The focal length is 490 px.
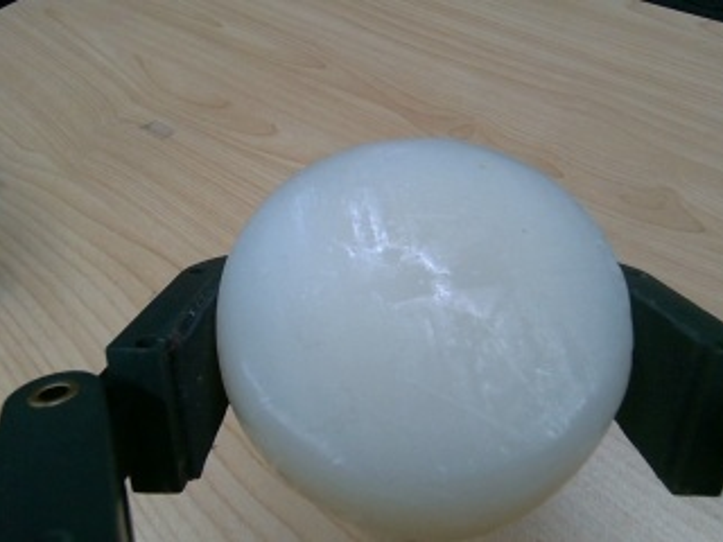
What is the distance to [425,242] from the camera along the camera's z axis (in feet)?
0.237

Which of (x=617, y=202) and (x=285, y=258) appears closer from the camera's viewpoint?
(x=285, y=258)

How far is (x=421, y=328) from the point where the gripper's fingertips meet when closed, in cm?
4.5

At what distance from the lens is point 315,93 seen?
30.0 cm

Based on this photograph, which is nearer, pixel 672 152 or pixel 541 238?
pixel 541 238

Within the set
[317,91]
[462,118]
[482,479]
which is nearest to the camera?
[482,479]

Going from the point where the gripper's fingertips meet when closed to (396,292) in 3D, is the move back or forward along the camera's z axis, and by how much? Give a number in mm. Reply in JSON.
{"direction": "back", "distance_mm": 43}

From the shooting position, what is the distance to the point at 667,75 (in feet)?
0.929

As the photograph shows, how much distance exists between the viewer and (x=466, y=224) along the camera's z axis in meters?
0.073

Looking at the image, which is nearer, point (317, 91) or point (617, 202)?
point (617, 202)

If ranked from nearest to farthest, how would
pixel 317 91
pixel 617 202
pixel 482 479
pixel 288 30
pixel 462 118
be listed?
pixel 482 479
pixel 617 202
pixel 462 118
pixel 317 91
pixel 288 30

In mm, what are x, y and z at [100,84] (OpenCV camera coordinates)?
(-172, -123, 324)

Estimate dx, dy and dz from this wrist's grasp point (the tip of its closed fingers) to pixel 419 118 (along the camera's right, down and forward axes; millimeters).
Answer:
(23, -93, 167)

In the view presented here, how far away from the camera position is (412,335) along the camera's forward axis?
0.067m

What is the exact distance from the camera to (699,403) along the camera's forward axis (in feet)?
0.224

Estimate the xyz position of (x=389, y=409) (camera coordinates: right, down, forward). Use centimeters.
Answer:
(0.4, 1.8, 6.4)

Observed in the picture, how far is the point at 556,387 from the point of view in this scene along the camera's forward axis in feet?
0.217

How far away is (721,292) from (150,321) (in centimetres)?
22.3

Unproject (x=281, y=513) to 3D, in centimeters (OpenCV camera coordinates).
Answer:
(-2.7, 8.3, 16.8)

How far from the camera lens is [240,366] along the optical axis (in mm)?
72

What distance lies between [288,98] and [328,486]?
0.273 m

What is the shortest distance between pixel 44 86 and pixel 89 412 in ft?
1.151

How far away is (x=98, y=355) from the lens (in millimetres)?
211

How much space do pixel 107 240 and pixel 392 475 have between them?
0.754 feet

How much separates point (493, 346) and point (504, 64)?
0.281 metres

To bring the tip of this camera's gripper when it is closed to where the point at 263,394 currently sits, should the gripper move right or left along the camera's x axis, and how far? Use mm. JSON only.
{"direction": "left", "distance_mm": 24}
